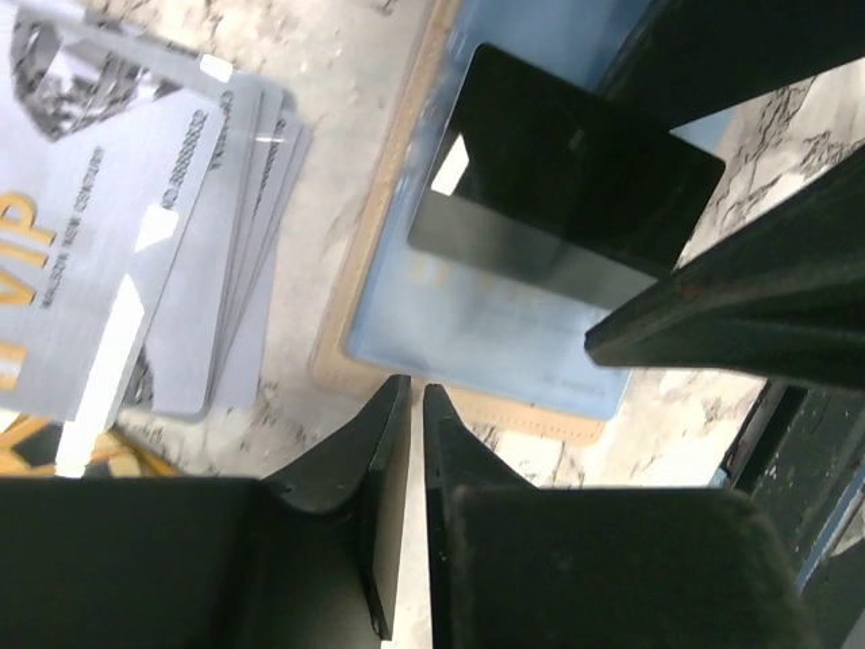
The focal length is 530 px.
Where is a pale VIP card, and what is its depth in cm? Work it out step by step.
Position in the image: (97, 192)
Edge pixels: (111, 54), (111, 417)
Size in the image = 417 - 54 = 363 px
True size: about 8.4 cm
Depth = focal length * true size / size in the image = 530 * 8.4 / 363 = 12.3 cm
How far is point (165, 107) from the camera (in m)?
0.119
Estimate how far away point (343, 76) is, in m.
0.135
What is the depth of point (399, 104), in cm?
14.1
